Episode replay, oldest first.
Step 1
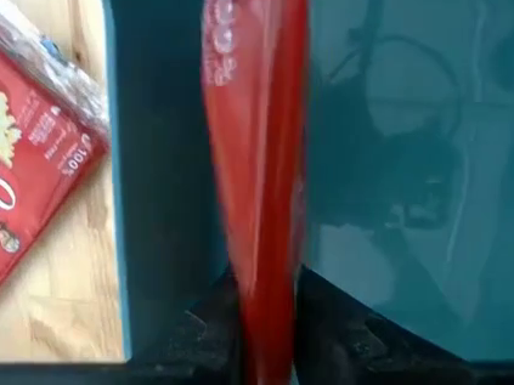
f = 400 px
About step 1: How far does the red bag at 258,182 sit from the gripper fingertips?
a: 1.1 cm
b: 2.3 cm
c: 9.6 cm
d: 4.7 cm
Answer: d
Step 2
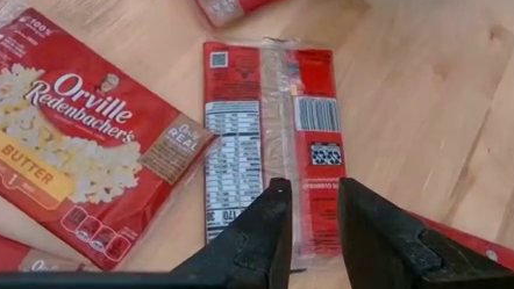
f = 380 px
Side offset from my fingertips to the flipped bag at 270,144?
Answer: 1.9 cm to the left
